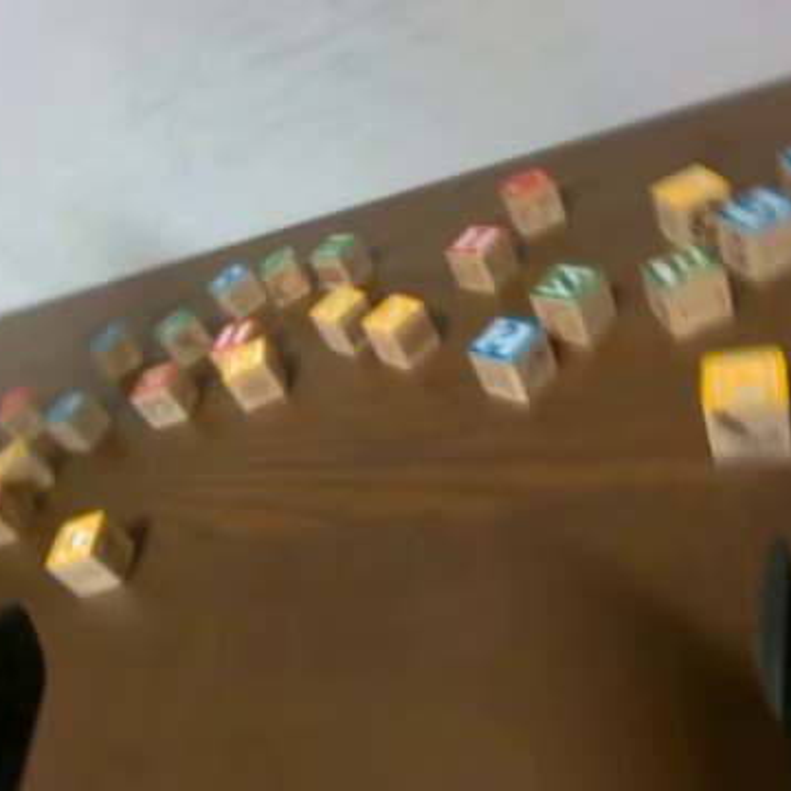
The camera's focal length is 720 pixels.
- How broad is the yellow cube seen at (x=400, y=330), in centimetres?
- Approx. 3.8 cm
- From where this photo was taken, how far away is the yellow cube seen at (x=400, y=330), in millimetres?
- Approx. 413 mm
